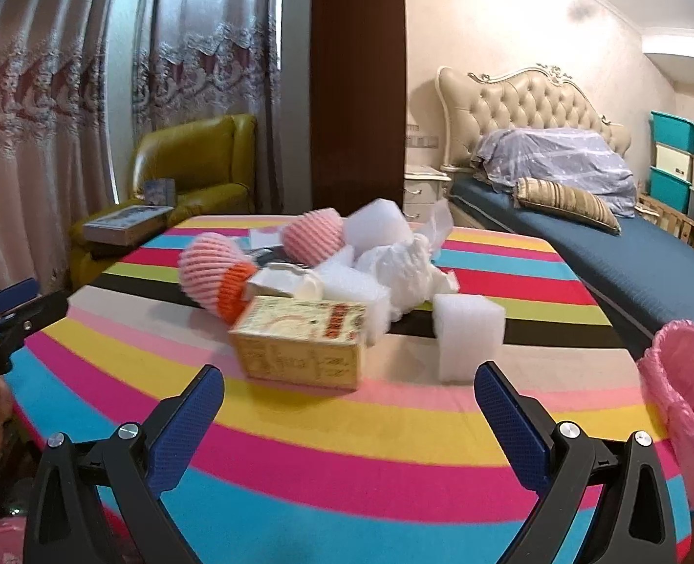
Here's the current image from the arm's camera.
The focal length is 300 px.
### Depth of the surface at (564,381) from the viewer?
21.1 cm

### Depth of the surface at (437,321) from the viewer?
26.2 cm

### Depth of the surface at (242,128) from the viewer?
150.2 cm

